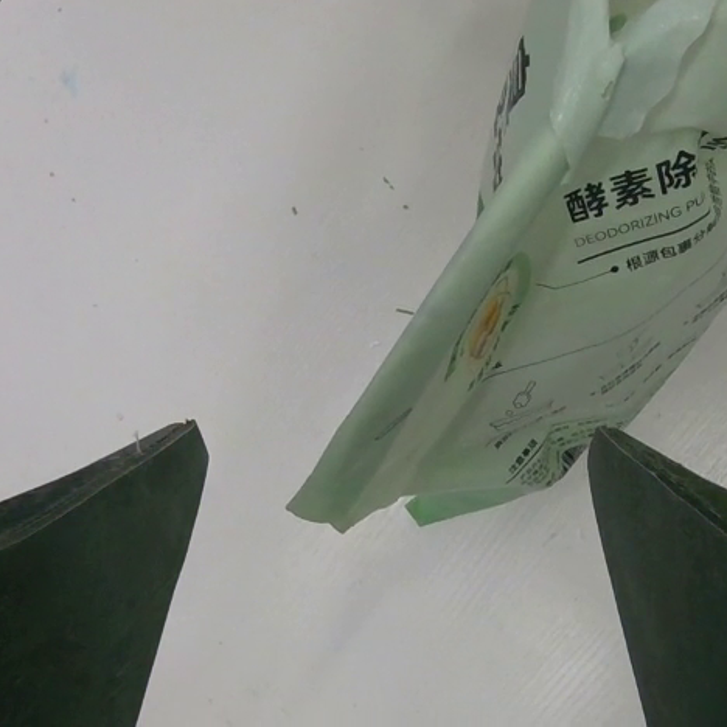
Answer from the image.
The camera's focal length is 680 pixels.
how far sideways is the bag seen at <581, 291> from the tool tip It's 5.7 cm to the right.
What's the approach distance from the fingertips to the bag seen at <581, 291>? About 7.6 cm.
